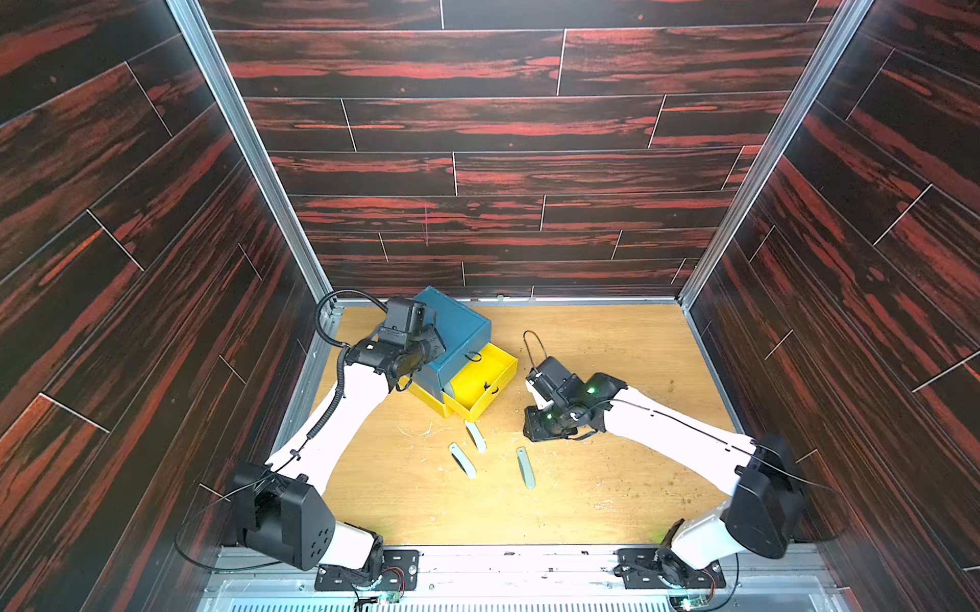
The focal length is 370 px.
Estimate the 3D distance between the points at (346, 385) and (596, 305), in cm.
91.9
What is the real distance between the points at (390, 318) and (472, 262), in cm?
57.3
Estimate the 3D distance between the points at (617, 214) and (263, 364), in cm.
98.6
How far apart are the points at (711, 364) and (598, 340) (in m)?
0.347
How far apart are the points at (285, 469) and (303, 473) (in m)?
0.021
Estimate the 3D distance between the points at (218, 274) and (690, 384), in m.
1.171
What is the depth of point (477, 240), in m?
1.068
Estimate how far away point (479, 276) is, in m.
1.183
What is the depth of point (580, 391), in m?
0.590
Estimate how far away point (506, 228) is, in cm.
104.4
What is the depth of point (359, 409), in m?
0.510
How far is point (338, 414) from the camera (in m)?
0.483
